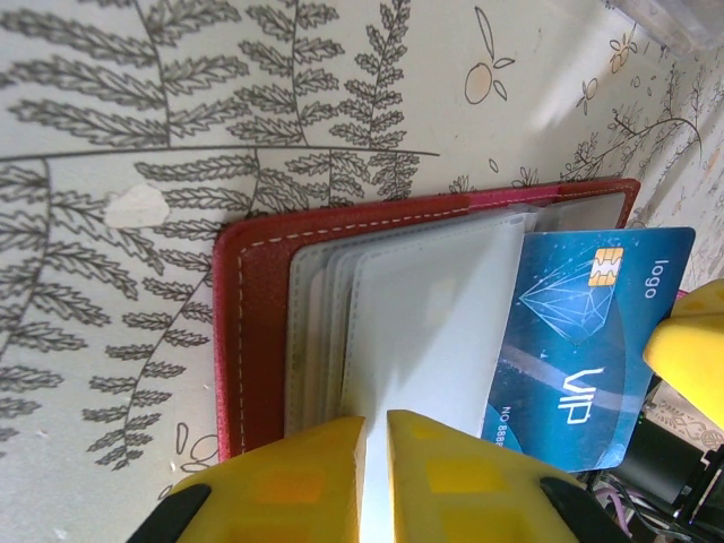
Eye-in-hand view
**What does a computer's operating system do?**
Manages its hardware and runs programs

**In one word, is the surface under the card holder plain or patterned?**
Patterned

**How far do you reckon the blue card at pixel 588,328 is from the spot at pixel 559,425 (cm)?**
roughly 3.5 cm

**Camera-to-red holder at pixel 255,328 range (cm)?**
Its depth is about 7.2 cm.

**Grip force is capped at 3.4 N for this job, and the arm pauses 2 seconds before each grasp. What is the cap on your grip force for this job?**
3.4 N

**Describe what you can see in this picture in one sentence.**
Yellow gripper fingers are over an open red card holder with clear plastic sleeves, with a blue card sticking out of it, on a light surface printed with plants.

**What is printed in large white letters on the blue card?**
It has the letters VIP printed on it.

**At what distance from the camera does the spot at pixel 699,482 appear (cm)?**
Depth: 34.5 cm.

